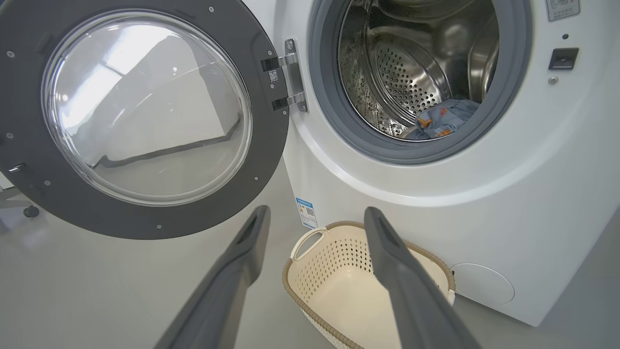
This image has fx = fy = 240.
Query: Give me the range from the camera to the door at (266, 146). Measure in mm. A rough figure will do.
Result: 488 mm.
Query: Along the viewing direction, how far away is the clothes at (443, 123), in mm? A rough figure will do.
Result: 463 mm.
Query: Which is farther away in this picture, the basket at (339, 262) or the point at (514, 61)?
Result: The basket at (339, 262).
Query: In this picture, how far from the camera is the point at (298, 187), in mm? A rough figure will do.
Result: 664 mm.
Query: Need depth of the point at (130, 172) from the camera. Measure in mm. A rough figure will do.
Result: 380 mm.
